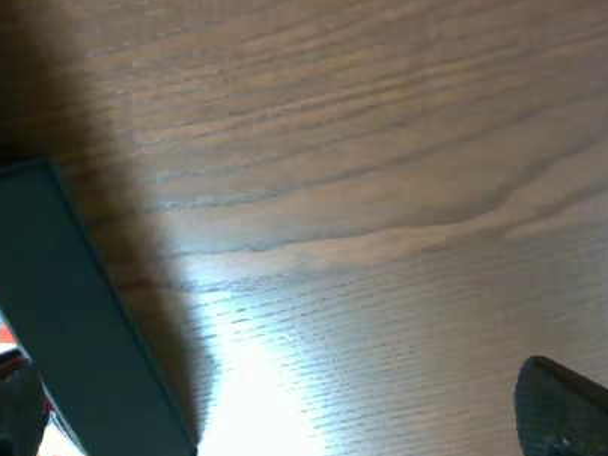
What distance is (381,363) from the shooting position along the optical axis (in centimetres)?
26.9

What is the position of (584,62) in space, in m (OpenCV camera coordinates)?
(0.129, -0.076, 0.231)

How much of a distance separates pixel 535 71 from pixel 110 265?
226 mm

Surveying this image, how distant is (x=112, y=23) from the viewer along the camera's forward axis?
214 millimetres

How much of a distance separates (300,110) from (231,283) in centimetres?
9.4

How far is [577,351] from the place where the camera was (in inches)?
10.75

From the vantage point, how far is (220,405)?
0.888 ft

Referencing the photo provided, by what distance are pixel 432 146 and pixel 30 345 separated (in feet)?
0.630

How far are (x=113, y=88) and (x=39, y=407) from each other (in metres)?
0.167

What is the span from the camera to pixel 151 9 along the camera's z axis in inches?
8.39

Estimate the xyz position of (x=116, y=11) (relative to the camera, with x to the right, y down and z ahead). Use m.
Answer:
(-0.085, -0.098, 0.212)

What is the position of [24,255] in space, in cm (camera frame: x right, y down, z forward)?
(-11.0, 1.1, 18.5)

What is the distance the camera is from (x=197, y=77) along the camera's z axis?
22.3cm

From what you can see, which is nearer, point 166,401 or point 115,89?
point 115,89

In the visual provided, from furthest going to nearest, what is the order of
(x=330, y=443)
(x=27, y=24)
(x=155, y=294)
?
(x=330, y=443) > (x=155, y=294) > (x=27, y=24)

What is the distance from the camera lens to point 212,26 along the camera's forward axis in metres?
0.217

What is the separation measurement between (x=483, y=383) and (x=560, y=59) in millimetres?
170

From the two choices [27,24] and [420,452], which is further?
[420,452]

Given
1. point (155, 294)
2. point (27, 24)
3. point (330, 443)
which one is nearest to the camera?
point (27, 24)

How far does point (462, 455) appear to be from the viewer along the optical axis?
0.288 m

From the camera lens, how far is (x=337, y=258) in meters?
0.251

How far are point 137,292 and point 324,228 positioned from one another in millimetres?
102
